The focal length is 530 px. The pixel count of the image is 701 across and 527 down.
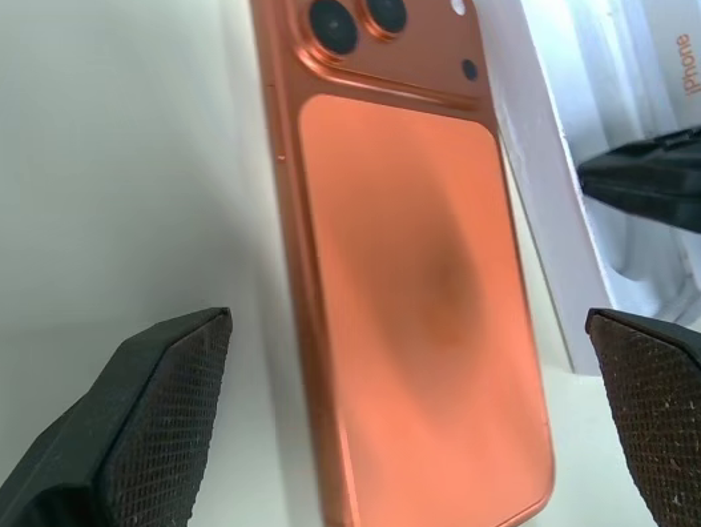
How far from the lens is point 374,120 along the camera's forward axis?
0.126m

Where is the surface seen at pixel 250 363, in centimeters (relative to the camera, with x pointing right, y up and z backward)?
(-2.1, -2.1, -11.1)

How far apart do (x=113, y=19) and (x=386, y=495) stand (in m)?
0.112

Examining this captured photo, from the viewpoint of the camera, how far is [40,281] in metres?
0.090

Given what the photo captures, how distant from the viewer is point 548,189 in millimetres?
171

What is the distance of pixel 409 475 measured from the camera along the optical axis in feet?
0.364

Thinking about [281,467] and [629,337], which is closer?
[629,337]

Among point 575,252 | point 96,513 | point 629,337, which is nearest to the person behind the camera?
point 96,513

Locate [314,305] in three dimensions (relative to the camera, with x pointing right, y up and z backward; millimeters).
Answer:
(-7, -8, -105)

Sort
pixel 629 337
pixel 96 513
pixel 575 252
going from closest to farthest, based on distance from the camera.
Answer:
pixel 96 513 → pixel 629 337 → pixel 575 252

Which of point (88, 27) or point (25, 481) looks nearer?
point (25, 481)

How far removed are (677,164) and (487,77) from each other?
6.1 cm

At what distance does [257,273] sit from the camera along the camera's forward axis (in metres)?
0.116

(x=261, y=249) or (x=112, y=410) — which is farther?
(x=261, y=249)

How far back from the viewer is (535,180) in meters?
0.174

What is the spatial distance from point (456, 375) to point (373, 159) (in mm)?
56

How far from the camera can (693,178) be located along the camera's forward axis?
150 millimetres

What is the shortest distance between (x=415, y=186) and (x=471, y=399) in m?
0.055

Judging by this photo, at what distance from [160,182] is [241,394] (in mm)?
46

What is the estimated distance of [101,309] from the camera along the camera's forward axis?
0.095 m

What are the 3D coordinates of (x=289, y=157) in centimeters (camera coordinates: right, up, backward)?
(-1.3, 2.2, -11.0)

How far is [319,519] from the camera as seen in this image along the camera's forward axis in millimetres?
114

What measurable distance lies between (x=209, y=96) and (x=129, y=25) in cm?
2.0
